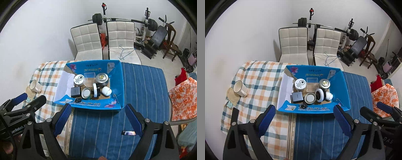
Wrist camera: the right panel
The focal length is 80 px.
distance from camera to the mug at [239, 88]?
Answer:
38.3 centimetres
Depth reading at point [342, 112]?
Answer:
8.7 centimetres
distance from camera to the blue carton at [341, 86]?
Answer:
38.1 centimetres
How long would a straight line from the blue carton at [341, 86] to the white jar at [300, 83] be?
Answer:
23.4 centimetres
